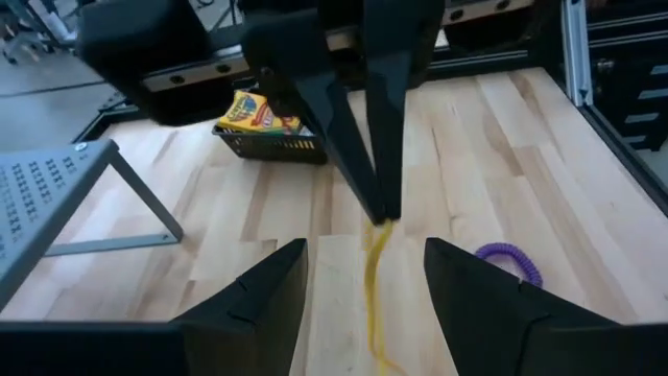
<question>So is the purple coil at column 495, row 249 left of the fingers, or right of them? Reply in plain English.</question>
<answer>Right.</answer>
<question>Q: lateral offset of the black basket at column 284, row 147 from the end effector's fingertips. Answer in centimeters. Reply in plain English.</question>
<answer>I'd say 7.5 cm left.</answer>
<question>How deep is the black basket at column 284, row 147 relative to the fingertips, in the gripper's pointing direction, in centimeters? Reply in plain English.</question>
<answer>Looks like 31.1 cm.</answer>
<question>Along the gripper's forward direction, how far do the fingertips have left to the purple coil at column 495, row 249, in centimeters? Reply in plain English.</question>
<answer>About 16.2 cm along the axis.</answer>
